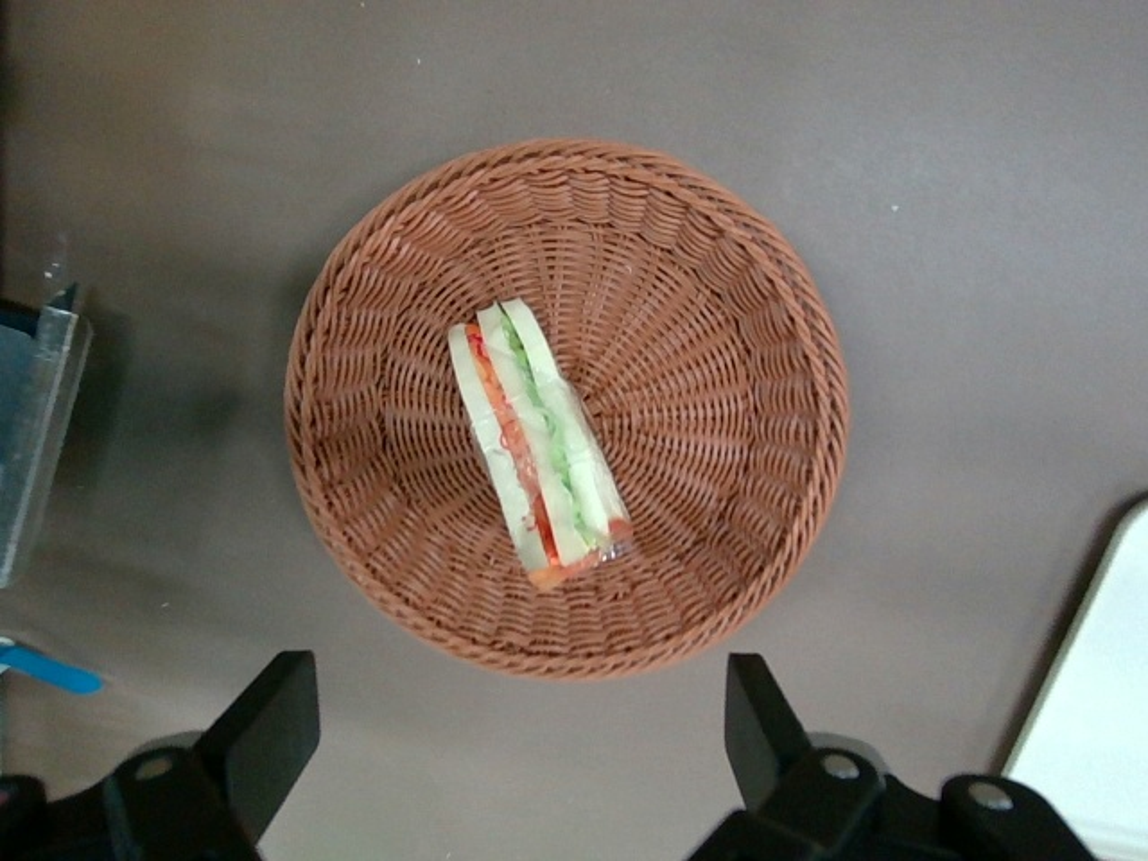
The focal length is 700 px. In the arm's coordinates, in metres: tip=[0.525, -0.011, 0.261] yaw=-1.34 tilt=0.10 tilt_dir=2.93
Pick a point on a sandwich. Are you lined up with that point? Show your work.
Sandwich: pixel (535, 447)
Spot straight below the gripper: (565, 464)
Gap right in the picture ≈ -0.014 m
Gap up in the picture ≈ 0.006 m
Picture right, in the arm's axes = (cos(yaw), sin(yaw)) = (cos(-1.34), sin(-1.34)) = (0.229, -0.973)
Picture up, in the arm's axes = (-sin(yaw), cos(yaw)) = (0.973, 0.229)
Move = gap right × picture right + gap up × picture up = -0.014 × (0.229, -0.973) + 0.006 × (0.973, 0.229) = (0.003, 0.015) m
New position = tip + move = (0.525, -0.011) + (0.003, 0.015) = (0.528, 0.004) m
Distance to move = √(0.003² + 0.015²) = 0.015 m
Lined up (within 0.02 m)? 0.015 < 0.02, so yes
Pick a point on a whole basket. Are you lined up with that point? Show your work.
Whole basket: pixel (718, 359)
Spot straight below the gripper: (565, 464)
Gap right in the picture ≈ 0.080 m
Gap up in the picture ≈ 0.036 m
Picture right, in the arm's axes = (cos(yaw), sin(yaw)) = (cos(-1.34), sin(-1.34)) = (0.229, -0.973)
Picture up, in the arm's axes = (-sin(yaw), cos(yaw)) = (0.973, 0.229)
Move = gap right × picture right + gap up × picture up = 0.080 × (0.229, -0.973) + 0.036 × (0.973, 0.229) = (0.053, -0.070) m
New position = tip + move = (0.525, -0.011) + (0.053, -0.070) = (0.578, -0.081) m
Distance to move = √(0.053² + (-0.070)²) = 0.088 m
Lined up (within 0.02 m)? 0.088 ≥ 0.02, so no
